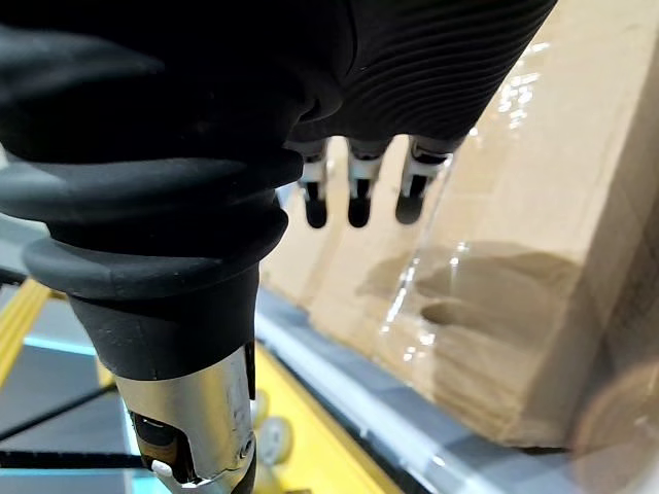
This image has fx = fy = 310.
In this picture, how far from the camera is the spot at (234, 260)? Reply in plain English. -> I'd estimate 6.1 cm.
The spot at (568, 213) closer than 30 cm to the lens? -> yep
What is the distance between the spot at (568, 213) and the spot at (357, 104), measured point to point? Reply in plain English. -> They're about 16.6 cm apart.
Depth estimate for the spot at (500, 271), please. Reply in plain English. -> It's 20.2 cm away.
